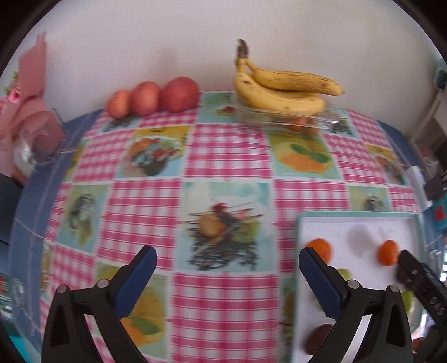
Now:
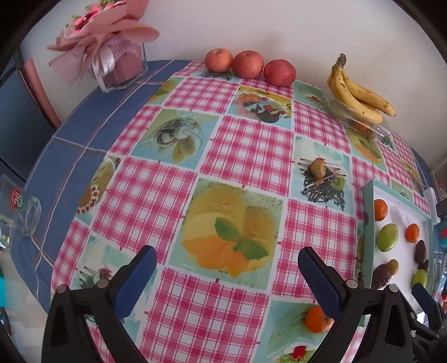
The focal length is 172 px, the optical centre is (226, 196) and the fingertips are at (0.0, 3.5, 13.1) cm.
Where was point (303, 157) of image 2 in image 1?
[193, 211]
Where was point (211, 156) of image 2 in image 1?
[103, 236]
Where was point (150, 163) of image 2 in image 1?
[67, 249]
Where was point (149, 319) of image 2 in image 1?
out of view
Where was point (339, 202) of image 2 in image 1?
[248, 259]
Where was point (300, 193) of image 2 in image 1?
[187, 263]
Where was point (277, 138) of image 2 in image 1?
[162, 195]
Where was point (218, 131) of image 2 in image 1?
[108, 204]
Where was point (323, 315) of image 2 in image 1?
out of view
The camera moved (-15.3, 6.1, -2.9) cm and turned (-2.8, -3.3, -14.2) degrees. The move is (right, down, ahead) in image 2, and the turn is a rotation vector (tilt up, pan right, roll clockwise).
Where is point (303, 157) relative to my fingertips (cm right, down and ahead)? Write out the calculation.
Same point in image 1: (193, 211)
Lens distortion: too large to triangulate
Depth ≈ 24.6 cm
Right of the camera ≈ 12.2 cm
Down from the camera ≈ -6.1 cm
From the fingertips = (right, down, depth) - fingertips = (12.2, -6.1, 24.6) - (0.0, 3.5, 13.1) = (12.2, -9.6, 11.5) cm
Would the fingertips close on that exact spot? no
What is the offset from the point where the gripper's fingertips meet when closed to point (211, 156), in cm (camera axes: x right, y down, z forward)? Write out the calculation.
Same point in image 1: (103, 236)
Lens distortion: too large to triangulate
Depth ≈ 23.7 cm
Right of the camera ≈ -2.1 cm
Down from the camera ≈ -5.7 cm
From the fingertips = (right, down, depth) - fingertips = (-2.1, -5.7, 23.7) - (0.0, 3.5, 13.1) = (-2.1, -9.2, 10.6) cm
Would the fingertips close on that exact spot? no
